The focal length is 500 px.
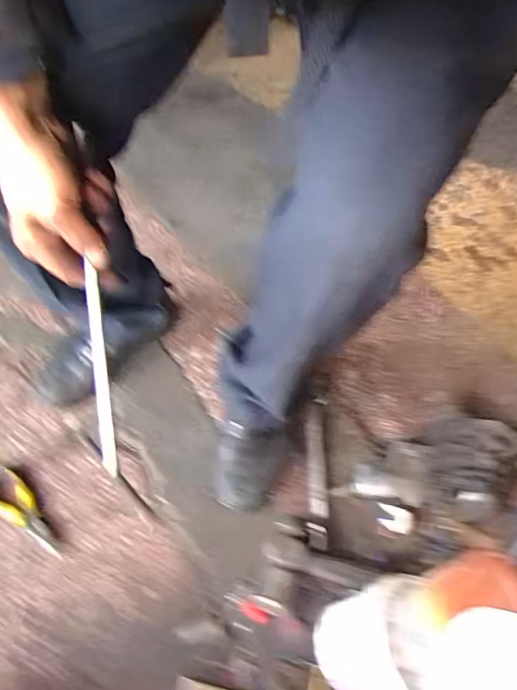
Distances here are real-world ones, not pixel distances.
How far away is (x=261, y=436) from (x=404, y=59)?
1.583 feet

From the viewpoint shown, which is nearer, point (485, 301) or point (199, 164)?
point (485, 301)

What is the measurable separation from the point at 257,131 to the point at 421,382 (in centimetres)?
85.3

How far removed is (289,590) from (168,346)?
428 millimetres

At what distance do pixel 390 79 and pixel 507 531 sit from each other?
582 millimetres

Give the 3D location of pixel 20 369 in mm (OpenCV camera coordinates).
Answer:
(-393, 41, 794)

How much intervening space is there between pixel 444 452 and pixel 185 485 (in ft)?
1.201

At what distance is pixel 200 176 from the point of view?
1188 mm

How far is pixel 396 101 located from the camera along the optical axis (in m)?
0.359

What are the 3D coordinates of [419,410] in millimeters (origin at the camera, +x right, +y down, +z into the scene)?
(255, 106, 823)

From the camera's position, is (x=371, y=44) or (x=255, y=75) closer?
(x=371, y=44)

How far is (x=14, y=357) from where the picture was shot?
2.649ft

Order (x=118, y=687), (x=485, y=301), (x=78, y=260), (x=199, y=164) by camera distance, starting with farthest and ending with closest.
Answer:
(x=199, y=164) → (x=485, y=301) → (x=118, y=687) → (x=78, y=260)

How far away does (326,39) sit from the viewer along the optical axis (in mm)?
368

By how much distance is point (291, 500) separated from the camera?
702 mm

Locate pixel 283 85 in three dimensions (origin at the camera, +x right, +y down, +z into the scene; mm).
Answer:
(70, -768, 1507)

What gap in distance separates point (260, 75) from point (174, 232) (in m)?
0.728

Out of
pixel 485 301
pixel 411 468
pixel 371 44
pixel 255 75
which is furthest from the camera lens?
pixel 255 75

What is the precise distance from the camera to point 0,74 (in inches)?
13.26

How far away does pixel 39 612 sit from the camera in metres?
0.584

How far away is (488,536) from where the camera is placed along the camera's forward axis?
2.230 ft

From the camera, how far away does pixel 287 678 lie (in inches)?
22.49

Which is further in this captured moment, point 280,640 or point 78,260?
point 280,640
